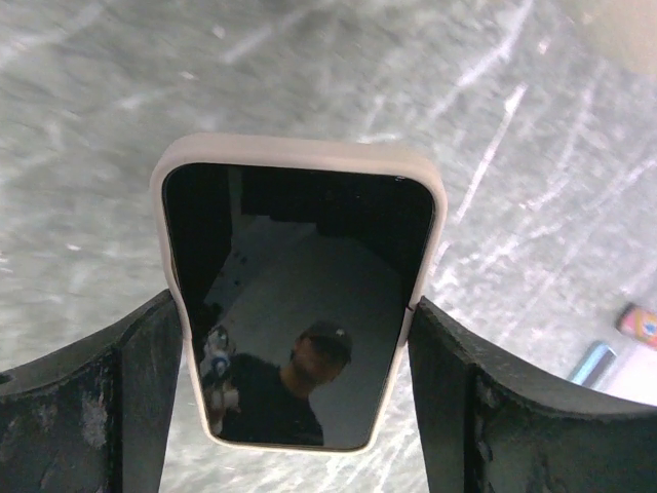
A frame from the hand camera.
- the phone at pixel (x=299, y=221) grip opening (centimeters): 7.2
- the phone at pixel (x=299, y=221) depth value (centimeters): 11.5
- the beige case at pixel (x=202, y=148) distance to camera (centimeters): 10.5
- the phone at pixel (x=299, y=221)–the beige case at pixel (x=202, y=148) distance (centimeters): 3.0
